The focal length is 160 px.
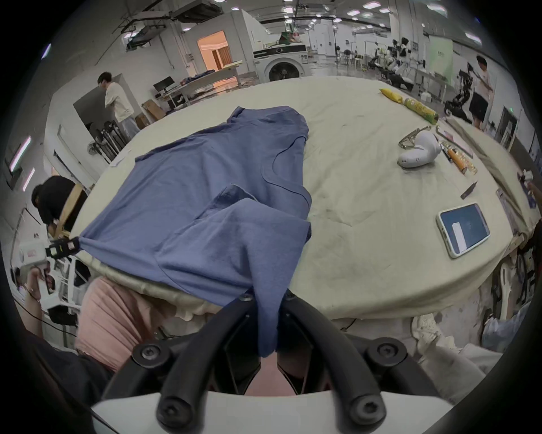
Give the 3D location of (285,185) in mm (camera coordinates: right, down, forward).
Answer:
(22, -49, 246)

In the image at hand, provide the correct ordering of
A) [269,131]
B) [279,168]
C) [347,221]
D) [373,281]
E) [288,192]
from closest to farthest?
[373,281], [347,221], [288,192], [279,168], [269,131]

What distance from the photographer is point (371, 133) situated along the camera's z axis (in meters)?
0.299

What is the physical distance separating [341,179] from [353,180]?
21mm

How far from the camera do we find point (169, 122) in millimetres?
727

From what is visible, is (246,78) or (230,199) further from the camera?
(246,78)

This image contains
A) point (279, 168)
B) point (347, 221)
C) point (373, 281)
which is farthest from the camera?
point (279, 168)

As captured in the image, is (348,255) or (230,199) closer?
(348,255)

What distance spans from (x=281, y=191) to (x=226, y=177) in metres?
0.118

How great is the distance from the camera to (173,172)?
1.190 feet

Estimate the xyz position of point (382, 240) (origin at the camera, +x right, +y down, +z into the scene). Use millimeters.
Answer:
(148, 30, 181)

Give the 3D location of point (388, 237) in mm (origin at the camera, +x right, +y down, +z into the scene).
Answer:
(160, 27, 180)

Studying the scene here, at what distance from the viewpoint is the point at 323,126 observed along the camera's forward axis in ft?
1.112

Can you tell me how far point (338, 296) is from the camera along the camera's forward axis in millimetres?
162

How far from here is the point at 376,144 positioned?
276 mm

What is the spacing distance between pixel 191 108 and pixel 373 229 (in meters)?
1.134

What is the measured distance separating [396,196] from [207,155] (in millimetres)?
406

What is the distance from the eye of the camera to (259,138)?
33.9 cm

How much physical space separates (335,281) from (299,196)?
0.130 m

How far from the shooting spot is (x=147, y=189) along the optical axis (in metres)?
0.357

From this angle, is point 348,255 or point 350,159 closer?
point 348,255

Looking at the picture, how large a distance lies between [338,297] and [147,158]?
2.419 feet

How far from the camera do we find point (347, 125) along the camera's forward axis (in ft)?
1.078
